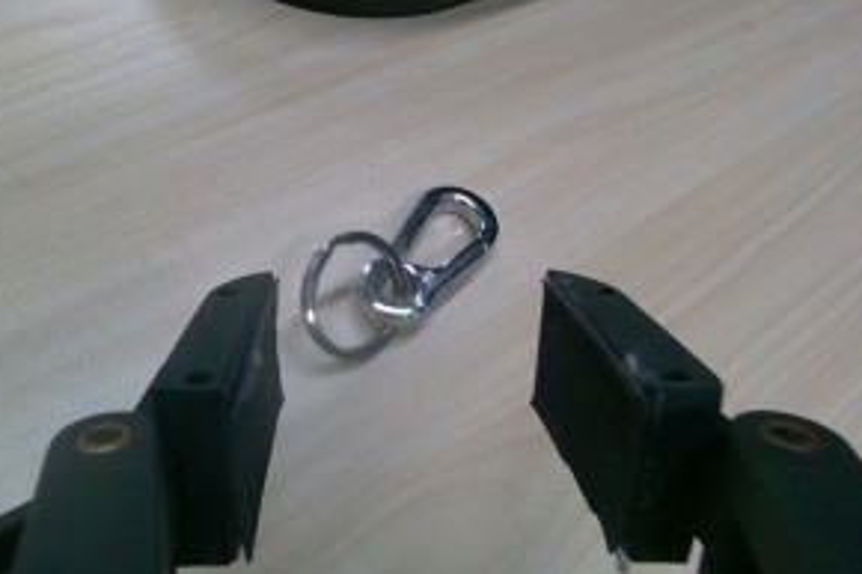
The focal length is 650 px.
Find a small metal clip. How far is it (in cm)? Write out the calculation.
Pixel: (402, 287)
Opposite edges: (375, 235), (428, 310)
Size in pixels = √((428 − 375)² + (310 − 235)²) = 92 px
Physical size ≈ 2.3 cm
Depth = focal length × physical size / size in pixels = 650 × 2.3 / 92 = 16.2 cm
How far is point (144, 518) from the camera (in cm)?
5.8
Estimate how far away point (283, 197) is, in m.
0.170
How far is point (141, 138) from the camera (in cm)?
16.9
